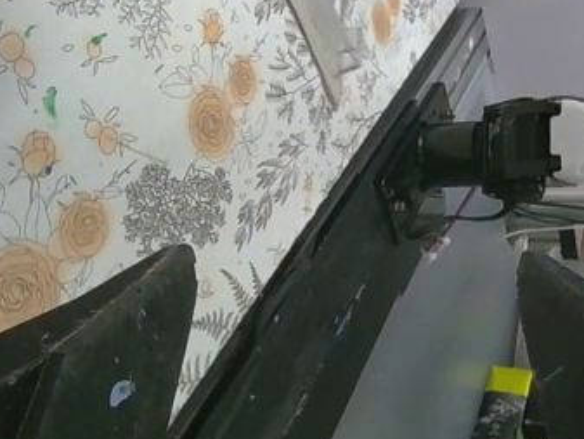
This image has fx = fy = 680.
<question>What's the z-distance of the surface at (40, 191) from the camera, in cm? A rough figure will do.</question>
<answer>Estimated at 29 centimeters.</answer>
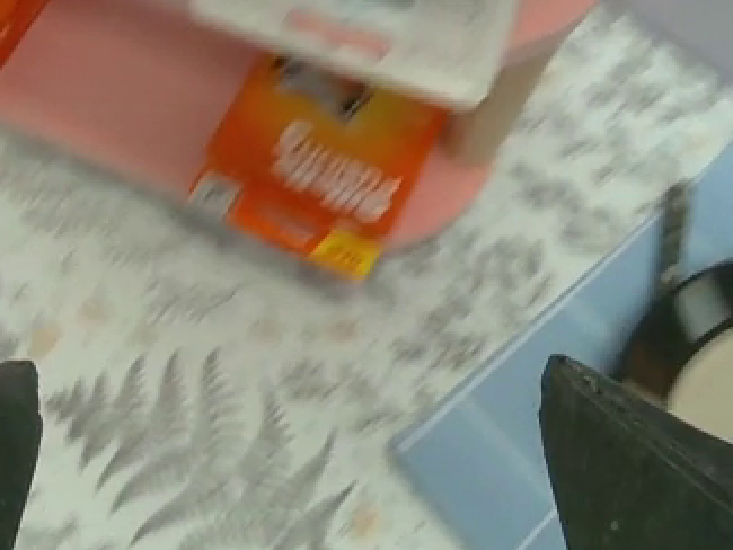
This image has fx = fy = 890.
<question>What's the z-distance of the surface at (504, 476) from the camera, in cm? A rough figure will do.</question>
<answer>Estimated at 45 centimeters.</answer>
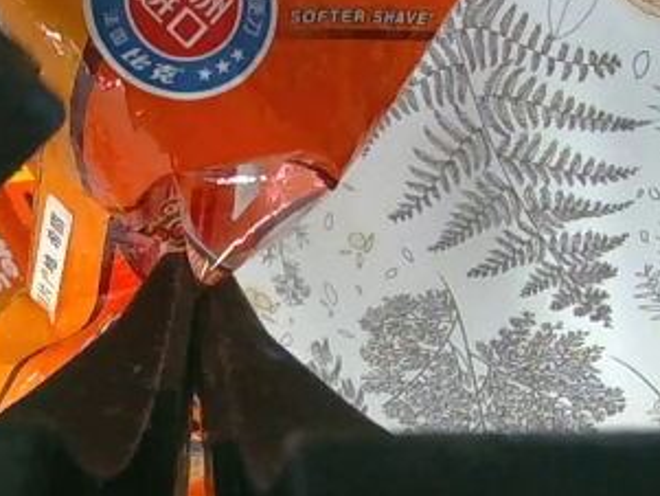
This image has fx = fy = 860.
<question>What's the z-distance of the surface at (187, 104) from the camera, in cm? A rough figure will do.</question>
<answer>Estimated at 11 centimeters.</answer>
